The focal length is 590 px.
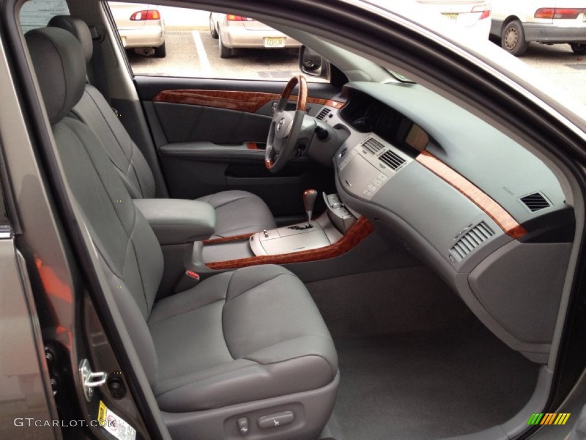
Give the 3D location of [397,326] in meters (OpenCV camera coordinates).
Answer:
(0.42, 0.42, 2.33)

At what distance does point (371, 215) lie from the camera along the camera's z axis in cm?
213

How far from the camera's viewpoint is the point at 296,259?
7.57 feet

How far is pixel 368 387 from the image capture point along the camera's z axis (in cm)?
204

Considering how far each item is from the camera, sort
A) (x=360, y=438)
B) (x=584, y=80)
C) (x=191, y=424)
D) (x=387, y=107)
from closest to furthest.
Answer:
(x=191, y=424) < (x=360, y=438) < (x=387, y=107) < (x=584, y=80)

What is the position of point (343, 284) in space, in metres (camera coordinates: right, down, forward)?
(0.20, 0.26, 2.34)

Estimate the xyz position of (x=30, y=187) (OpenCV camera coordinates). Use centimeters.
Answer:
(-40, -5, 89)

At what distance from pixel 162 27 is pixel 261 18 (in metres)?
3.65

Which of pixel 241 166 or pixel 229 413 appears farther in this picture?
pixel 241 166

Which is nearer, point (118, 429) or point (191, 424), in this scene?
point (118, 429)

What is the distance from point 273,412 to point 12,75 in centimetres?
92

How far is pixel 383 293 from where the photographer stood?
233 cm

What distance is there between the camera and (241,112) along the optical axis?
3049 millimetres

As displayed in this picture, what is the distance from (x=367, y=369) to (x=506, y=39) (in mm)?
5725

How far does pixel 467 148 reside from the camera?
6.02 feet

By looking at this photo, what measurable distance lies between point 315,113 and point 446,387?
4.61 feet

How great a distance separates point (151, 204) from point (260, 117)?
47.5 inches

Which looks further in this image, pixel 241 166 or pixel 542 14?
pixel 542 14

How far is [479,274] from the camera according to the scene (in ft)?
5.12

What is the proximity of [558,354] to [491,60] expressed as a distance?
0.72 meters

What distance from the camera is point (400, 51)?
1.07 metres

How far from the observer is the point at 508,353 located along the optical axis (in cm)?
218

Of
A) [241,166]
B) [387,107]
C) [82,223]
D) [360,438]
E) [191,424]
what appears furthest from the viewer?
[241,166]
